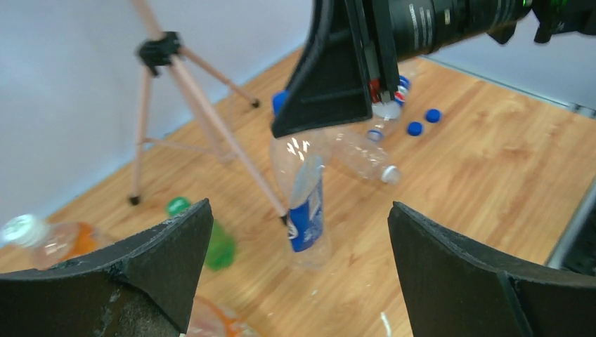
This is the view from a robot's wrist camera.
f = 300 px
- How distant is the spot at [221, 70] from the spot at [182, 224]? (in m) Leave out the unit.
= 0.694
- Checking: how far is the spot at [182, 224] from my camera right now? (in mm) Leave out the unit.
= 111
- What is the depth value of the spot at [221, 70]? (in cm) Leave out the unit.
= 73.4
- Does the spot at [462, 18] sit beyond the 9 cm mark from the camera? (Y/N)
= Y
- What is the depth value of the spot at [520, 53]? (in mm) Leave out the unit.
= 658
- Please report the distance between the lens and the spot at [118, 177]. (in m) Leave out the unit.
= 0.642
